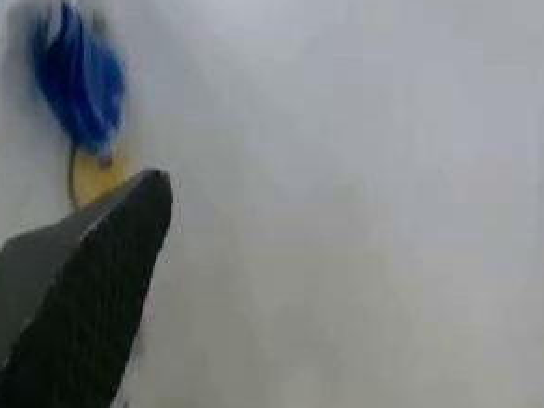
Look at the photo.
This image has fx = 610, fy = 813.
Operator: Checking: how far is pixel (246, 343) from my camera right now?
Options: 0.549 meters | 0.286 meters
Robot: 0.549 meters
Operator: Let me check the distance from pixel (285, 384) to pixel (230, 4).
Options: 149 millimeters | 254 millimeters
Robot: 254 millimeters
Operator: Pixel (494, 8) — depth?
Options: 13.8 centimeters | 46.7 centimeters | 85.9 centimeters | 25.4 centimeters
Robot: 46.7 centimeters
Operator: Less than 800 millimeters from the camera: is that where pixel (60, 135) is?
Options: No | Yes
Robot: Yes
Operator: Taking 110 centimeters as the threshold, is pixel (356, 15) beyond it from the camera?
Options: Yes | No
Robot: No
